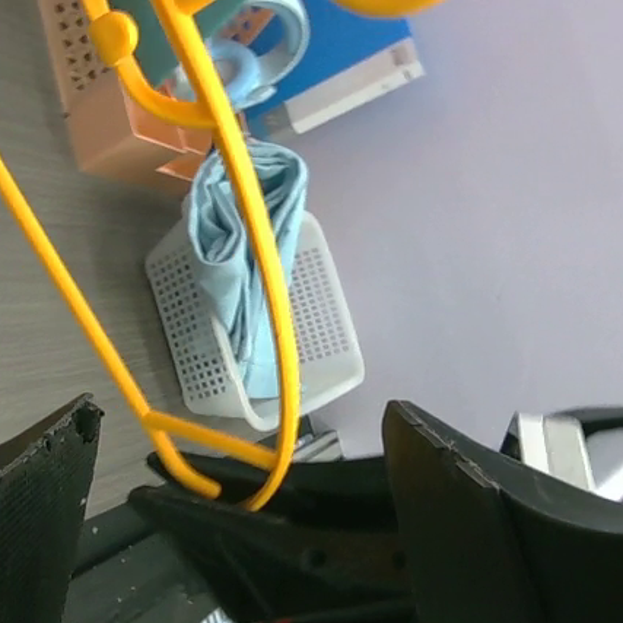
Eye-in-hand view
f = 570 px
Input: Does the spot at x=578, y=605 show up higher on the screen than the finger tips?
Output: no
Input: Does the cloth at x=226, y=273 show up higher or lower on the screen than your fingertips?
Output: higher
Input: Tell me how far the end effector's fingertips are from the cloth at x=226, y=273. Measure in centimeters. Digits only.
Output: 37.9
